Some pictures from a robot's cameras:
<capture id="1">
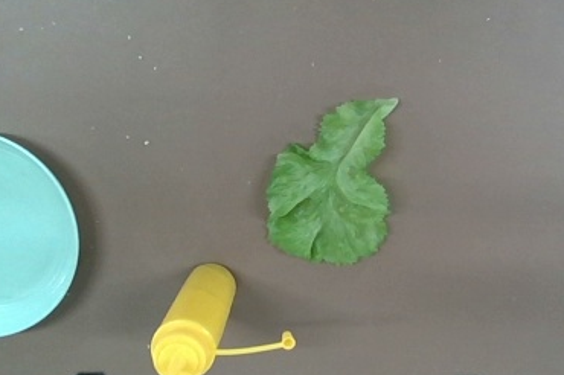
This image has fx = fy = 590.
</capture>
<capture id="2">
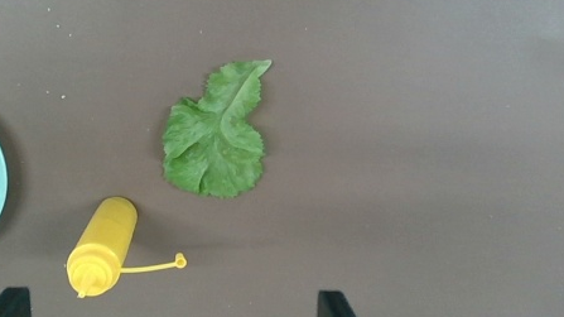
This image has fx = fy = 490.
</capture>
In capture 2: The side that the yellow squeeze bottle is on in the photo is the left.
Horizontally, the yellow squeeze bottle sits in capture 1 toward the left.
